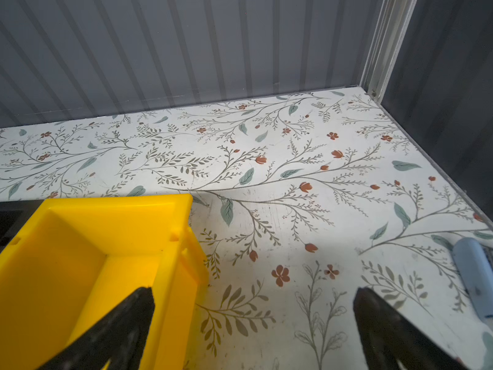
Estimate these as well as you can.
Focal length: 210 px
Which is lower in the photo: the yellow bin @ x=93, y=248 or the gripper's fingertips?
The gripper's fingertips.
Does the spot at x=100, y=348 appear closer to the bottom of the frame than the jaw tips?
Yes.
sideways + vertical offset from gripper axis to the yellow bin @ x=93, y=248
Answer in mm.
Left 155mm; down 53mm.
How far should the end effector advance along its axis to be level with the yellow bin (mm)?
Around 85mm.
